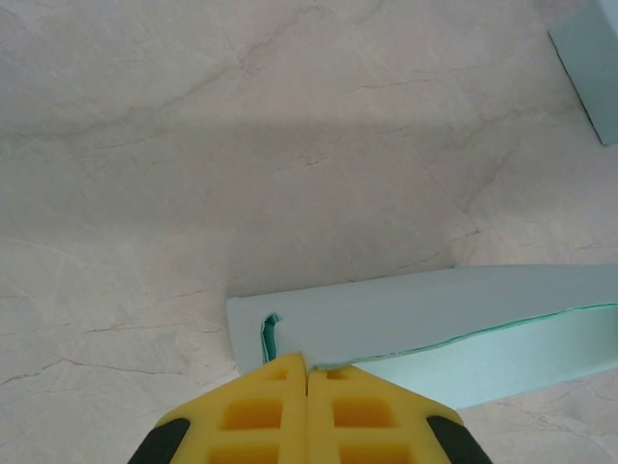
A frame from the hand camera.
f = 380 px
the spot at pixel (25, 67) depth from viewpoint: 20 cm
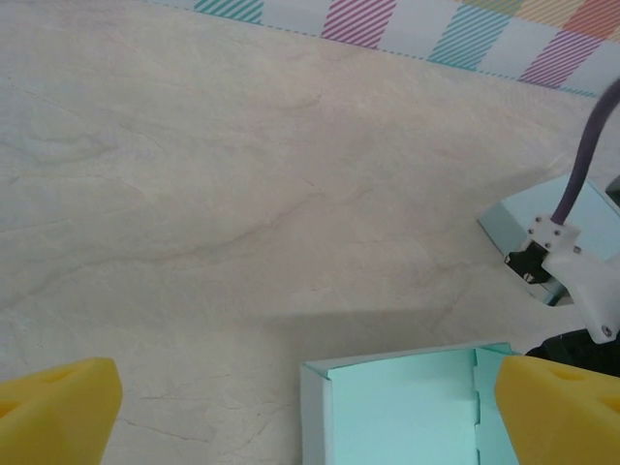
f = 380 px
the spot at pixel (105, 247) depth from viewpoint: 30 cm
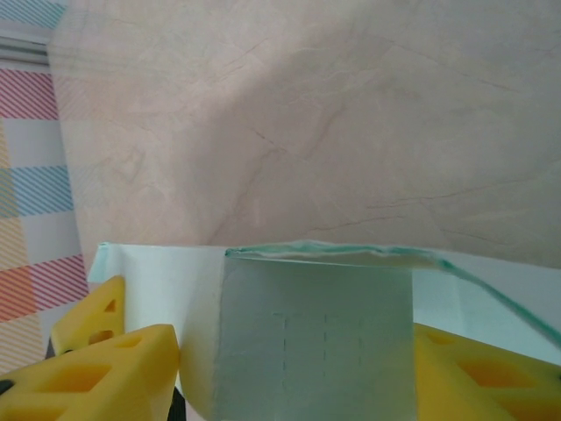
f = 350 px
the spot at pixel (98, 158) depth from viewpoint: 48 cm
